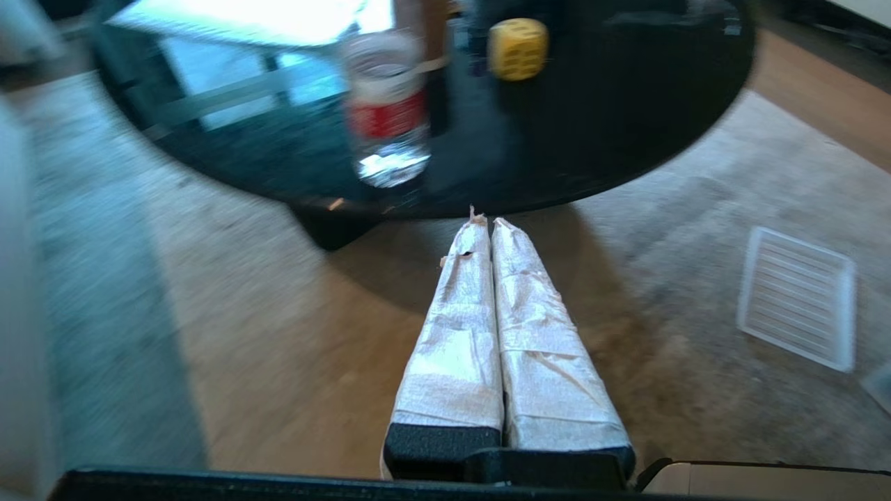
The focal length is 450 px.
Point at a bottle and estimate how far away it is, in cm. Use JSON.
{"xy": [381, 53], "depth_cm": 33.4}
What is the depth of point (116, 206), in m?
0.992
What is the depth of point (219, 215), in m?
0.981
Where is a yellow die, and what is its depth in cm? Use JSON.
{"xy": [518, 35], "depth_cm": 48.5}
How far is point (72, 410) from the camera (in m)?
0.746
